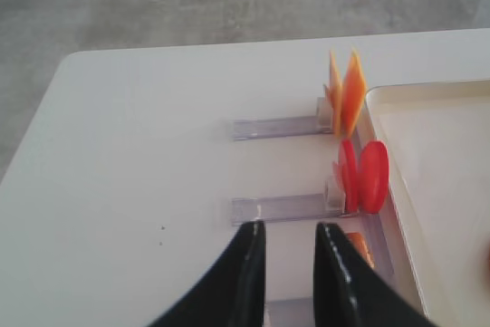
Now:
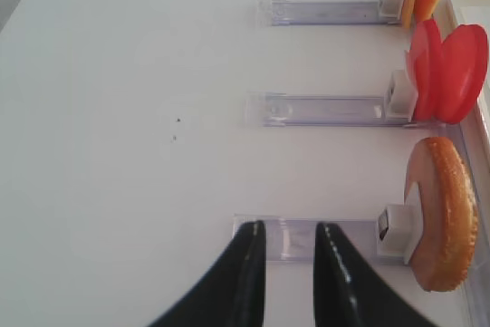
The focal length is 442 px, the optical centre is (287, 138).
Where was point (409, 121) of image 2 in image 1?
[343, 213]
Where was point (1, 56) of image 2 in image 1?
[11, 185]
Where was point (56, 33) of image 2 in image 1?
[57, 162]
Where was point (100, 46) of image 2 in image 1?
[94, 170]
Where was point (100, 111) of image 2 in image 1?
[98, 226]
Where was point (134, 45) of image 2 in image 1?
[123, 166]
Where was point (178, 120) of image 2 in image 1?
[163, 227]
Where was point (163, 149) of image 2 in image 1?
[152, 253]
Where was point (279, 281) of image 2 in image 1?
out of view
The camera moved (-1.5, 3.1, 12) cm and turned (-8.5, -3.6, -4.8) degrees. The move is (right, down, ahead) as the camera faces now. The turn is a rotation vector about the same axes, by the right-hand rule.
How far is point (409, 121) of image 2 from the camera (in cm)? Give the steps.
In image 1: (343, 213)
Lens distortion: small
With the camera's turn undone = (343, 213) rotated by (8.5, 3.6, 4.8) degrees = (367, 153)
Disparity in x = 367 - 409 = -42 px
Pixels from centre = 367 - 287 = 80 px
Depth = (focal length * move right - pixels from centre * move ahead) / disparity = (442 * (-1.5) - 80 * 12) / (-42) = (-663 - 960) / (-42) = -1623 / (-42) = 38.6 cm
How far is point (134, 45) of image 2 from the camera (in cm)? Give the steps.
In image 1: (123, 166)
Lens distortion: small
With the camera's turn undone = (123, 166) rotated by (8.5, 3.6, 4.8) degrees = (154, 88)
Disparity in y = 88 - 45 = 43 px
Pixels from centre = 88 - 138 = -50 px
Depth = (focal length * move down - pixels from centre * move ahead) / disparity = (442 * 3.1 - (-50) * 12) / 43 = (1370.2 - (-600)) / 43 = 1970.2 / 43 = 45.8 cm
